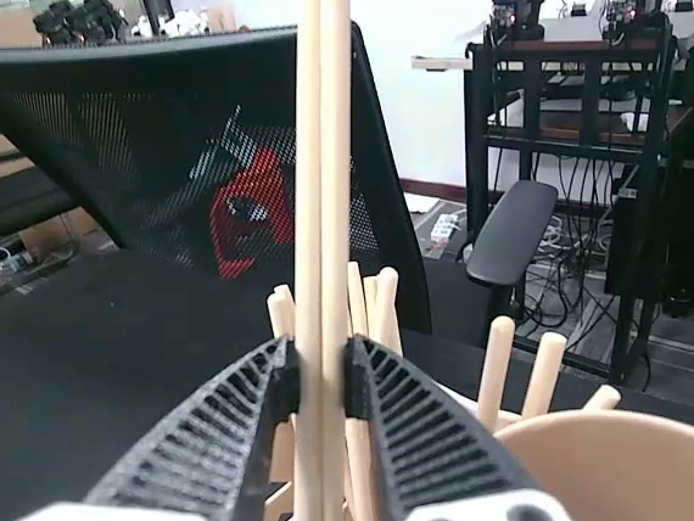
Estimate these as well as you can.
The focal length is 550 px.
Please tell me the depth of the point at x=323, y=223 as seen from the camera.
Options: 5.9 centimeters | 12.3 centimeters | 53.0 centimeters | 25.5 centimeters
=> 12.3 centimeters
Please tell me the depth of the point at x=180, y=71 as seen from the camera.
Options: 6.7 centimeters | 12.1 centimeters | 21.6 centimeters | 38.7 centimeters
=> 38.7 centimeters
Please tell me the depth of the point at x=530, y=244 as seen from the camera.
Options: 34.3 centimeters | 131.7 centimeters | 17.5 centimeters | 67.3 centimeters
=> 67.3 centimeters
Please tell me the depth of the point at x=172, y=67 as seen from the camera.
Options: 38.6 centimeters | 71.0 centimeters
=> 38.6 centimeters
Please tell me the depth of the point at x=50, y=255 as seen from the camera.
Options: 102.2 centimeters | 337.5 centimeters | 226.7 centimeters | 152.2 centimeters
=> 226.7 centimeters
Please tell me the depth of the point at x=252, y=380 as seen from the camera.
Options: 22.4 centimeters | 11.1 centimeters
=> 11.1 centimeters
